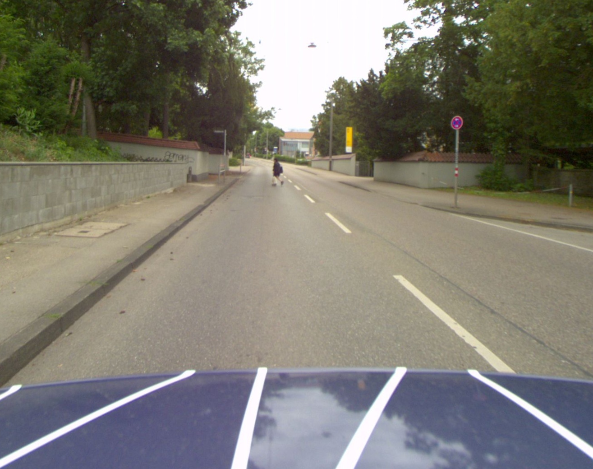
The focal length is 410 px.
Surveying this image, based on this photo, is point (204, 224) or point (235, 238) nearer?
point (235, 238)

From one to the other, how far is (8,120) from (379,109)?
1991 centimetres

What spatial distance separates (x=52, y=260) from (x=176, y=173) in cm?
1239

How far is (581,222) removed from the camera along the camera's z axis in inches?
473

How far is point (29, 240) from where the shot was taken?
6.63 meters

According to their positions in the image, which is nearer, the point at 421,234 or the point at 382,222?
the point at 421,234

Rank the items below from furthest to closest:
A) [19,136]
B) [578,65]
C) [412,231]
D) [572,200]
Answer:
1. [572,200]
2. [578,65]
3. [19,136]
4. [412,231]

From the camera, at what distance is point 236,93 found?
23.4 meters

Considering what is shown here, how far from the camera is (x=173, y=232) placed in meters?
8.56

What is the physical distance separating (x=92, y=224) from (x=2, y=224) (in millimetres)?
2976

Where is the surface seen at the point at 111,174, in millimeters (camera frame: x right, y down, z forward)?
(-4765, -1512, 10042)

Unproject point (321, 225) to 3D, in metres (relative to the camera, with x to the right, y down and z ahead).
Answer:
(0.53, -0.26, 9.98)

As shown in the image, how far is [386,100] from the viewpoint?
22.8m

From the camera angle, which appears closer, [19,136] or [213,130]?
[19,136]

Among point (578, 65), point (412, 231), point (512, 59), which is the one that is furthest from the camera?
point (578, 65)

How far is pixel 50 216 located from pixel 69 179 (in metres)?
0.96

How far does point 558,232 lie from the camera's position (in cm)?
1070

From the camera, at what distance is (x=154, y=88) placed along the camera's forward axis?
57.1 feet

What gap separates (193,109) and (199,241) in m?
20.1

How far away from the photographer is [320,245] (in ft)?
25.9

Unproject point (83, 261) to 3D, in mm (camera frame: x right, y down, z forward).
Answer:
(-3164, 382, 5961)

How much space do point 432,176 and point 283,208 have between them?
12.2 meters

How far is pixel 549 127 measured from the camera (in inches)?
589
